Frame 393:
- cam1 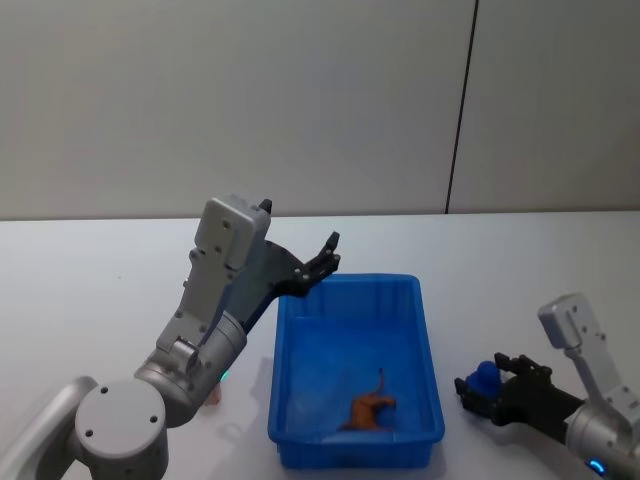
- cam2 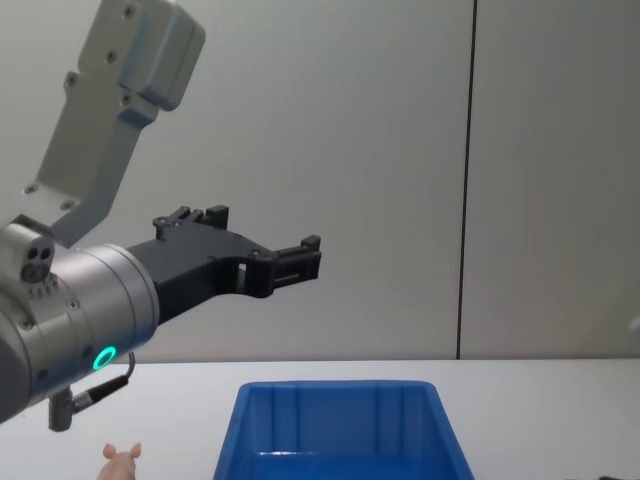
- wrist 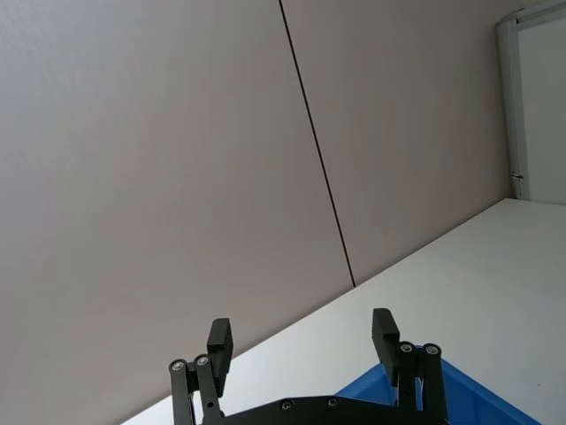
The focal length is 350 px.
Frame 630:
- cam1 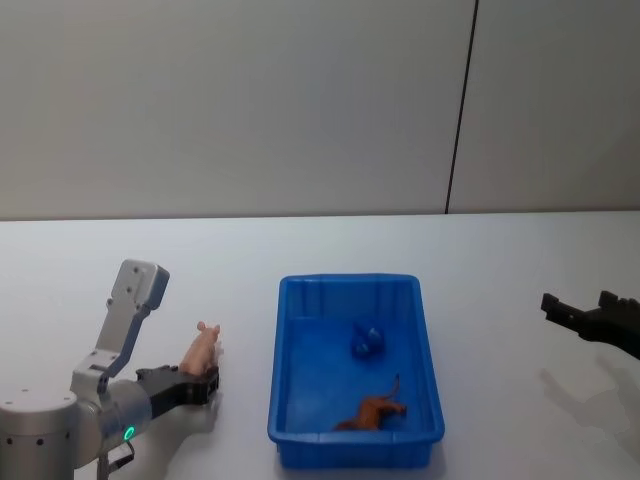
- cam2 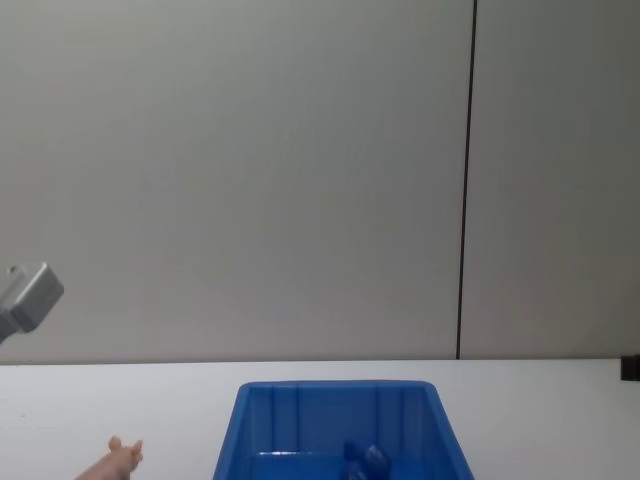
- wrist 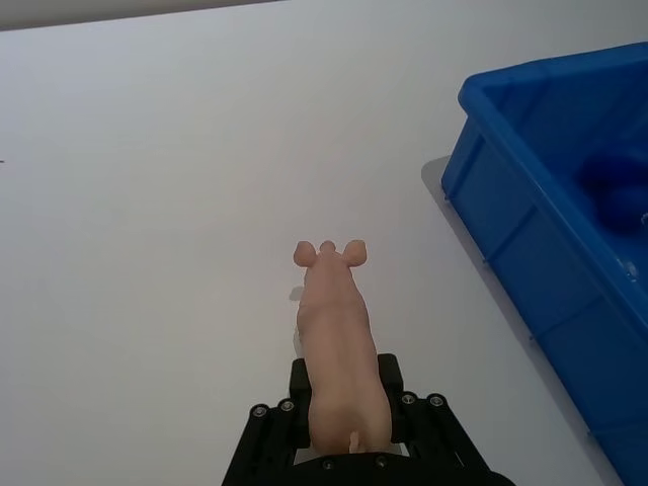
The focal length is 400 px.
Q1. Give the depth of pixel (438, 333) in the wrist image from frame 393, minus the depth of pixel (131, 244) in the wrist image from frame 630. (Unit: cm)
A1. 25.5 cm

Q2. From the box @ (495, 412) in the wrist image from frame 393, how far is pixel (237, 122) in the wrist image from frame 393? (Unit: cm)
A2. 40.7 cm

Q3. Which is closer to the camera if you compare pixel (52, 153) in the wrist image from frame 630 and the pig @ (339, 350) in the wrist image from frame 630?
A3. the pig @ (339, 350) in the wrist image from frame 630

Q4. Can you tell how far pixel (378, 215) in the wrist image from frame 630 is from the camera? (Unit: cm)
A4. 23.0 cm

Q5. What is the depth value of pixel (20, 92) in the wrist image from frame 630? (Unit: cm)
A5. 25.5 cm

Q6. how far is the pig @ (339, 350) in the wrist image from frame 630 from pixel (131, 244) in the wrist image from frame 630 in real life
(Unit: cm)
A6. 12.0 cm

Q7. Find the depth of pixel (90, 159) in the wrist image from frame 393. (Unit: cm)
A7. 39.8 cm

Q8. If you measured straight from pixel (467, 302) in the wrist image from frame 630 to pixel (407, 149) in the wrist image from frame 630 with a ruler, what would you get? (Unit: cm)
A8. 10.9 cm

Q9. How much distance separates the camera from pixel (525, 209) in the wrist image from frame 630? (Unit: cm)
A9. 17.7 cm

